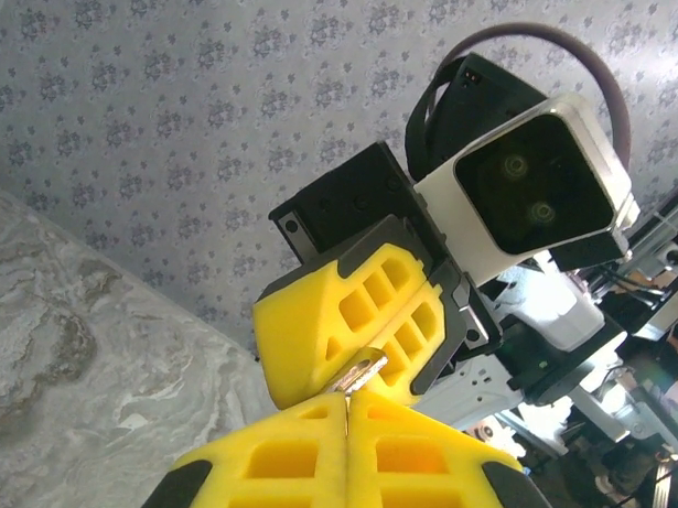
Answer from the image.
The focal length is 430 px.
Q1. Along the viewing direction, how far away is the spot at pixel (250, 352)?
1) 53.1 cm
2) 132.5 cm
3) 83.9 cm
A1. 3

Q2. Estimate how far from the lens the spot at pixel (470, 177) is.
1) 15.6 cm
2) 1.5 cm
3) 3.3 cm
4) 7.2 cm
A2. 1

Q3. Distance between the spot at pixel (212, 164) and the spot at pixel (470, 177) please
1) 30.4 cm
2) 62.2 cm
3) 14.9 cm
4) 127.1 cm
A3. 2

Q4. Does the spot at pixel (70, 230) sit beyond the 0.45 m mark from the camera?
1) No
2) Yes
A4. 2

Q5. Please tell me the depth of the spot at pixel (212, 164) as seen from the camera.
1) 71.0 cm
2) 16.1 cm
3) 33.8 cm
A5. 1

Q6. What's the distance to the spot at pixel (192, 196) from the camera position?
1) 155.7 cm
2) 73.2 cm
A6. 2

